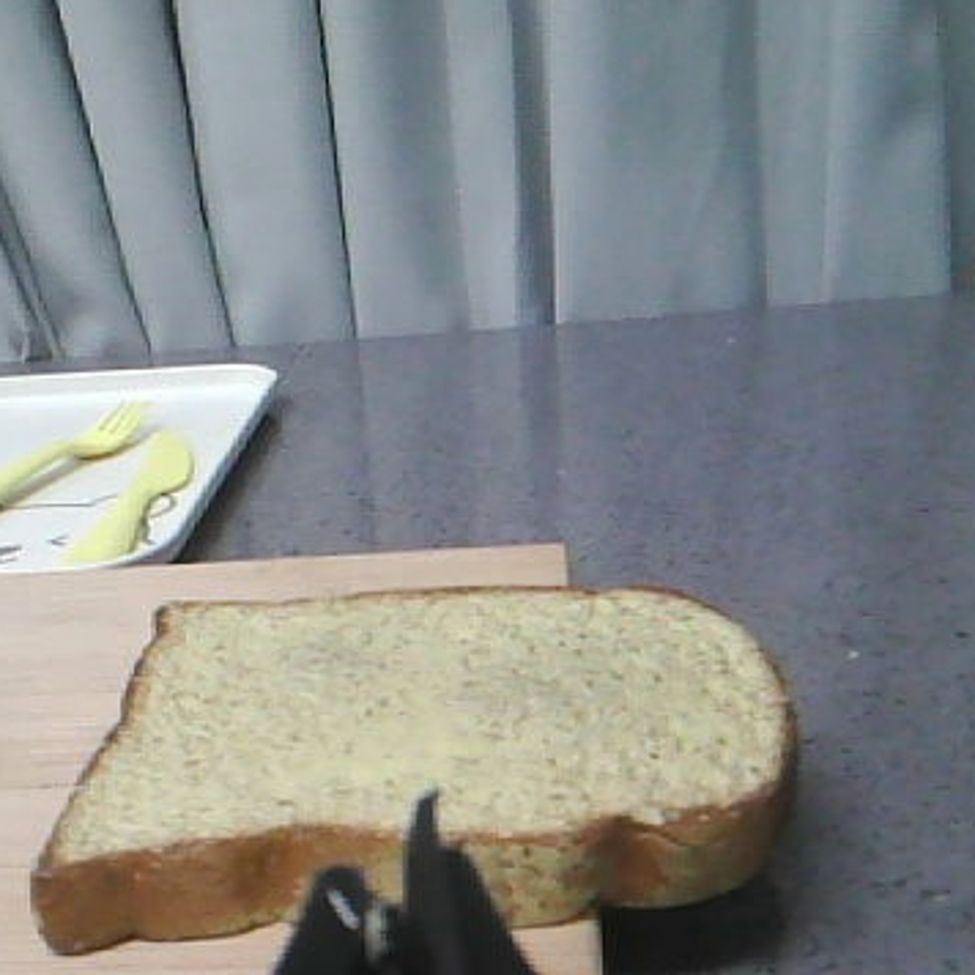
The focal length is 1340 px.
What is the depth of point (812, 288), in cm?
72.9
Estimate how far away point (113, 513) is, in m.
0.500
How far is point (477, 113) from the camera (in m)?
0.716
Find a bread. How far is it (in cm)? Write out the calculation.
Location: (603, 735)
Opposite edges: (81, 780), (792, 738)
Span in the image = sqrt((792 - 81)**2 + (780 - 738)**2) = 712 px
True span ~ 13.8 cm
Distance from the camera = focal length * true span / span in the image = 1340 * 13.8 / 712 = 26.0 cm
